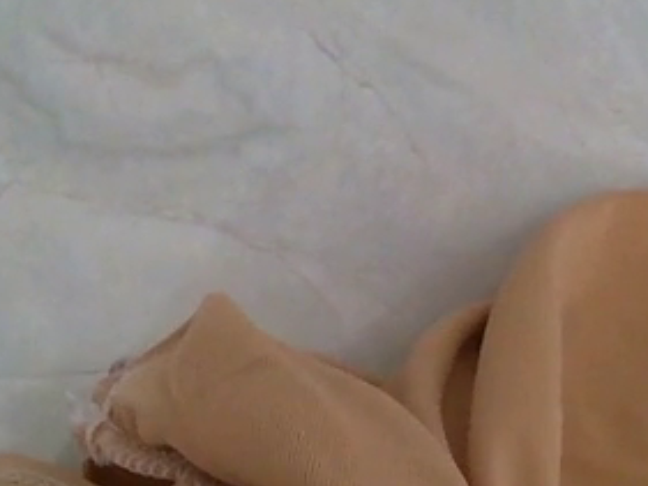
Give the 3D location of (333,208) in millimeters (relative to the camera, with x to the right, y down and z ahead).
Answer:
(3, -9, 267)

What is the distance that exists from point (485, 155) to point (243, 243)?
8.1cm

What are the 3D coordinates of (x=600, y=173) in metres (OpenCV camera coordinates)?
(0.090, -0.022, 0.293)

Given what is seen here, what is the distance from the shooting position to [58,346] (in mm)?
241

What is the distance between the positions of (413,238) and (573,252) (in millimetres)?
49

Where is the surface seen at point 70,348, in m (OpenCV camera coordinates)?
(-0.067, 0.028, 0.242)

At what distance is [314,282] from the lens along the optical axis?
262 millimetres

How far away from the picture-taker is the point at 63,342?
0.793 feet

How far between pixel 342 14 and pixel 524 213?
0.267 feet

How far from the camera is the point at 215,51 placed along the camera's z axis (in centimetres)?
26.6

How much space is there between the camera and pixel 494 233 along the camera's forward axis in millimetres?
279

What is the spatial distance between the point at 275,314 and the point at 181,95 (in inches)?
2.61

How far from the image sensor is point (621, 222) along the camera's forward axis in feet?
0.940

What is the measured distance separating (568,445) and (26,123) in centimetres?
17.8

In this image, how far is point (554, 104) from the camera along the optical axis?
0.293m

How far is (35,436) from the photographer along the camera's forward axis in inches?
9.28

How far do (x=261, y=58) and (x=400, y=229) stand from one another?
2.49 inches

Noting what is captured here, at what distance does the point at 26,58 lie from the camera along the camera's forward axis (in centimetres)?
25.3
